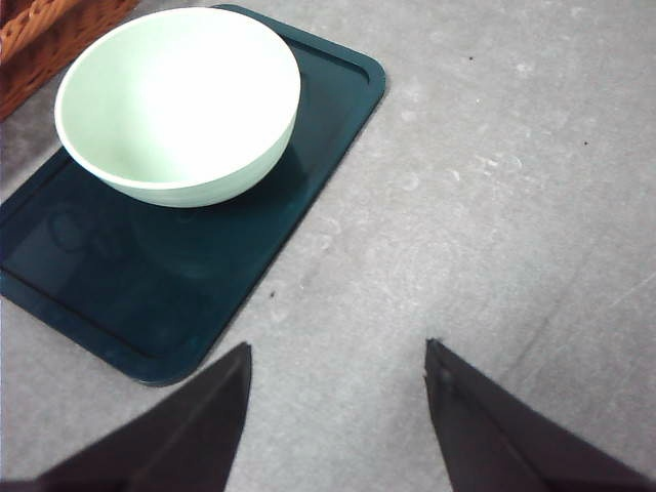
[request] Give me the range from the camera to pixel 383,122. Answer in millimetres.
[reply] 330
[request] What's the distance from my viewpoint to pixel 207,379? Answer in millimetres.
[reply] 101
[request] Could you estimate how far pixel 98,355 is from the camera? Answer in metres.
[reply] 0.246
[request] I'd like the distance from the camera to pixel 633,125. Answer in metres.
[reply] 0.331
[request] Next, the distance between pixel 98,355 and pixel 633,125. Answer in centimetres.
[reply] 37.6
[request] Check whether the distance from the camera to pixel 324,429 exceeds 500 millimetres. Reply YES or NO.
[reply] NO.
